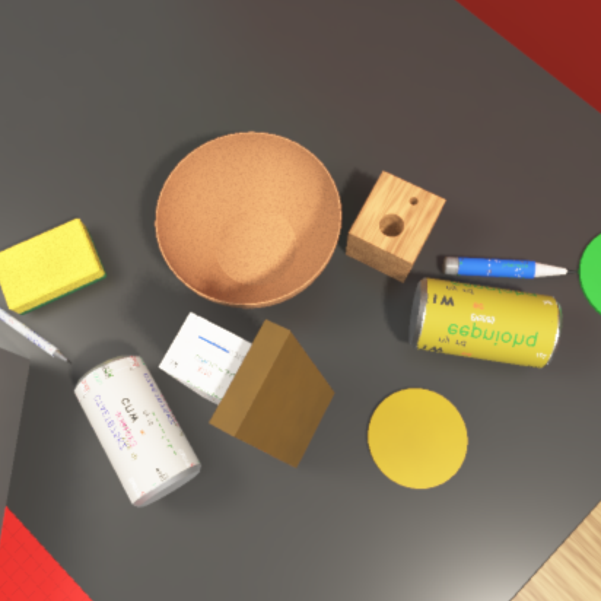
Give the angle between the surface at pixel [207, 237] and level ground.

45°

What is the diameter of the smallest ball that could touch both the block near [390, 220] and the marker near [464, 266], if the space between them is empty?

2.4 cm

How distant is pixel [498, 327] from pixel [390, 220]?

14.1 cm

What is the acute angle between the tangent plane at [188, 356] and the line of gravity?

90°

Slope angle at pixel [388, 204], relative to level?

0°

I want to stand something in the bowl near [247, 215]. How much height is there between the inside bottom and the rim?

7.7 cm

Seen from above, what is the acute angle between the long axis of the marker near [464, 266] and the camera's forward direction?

81°

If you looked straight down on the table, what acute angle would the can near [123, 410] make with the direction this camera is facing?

27°

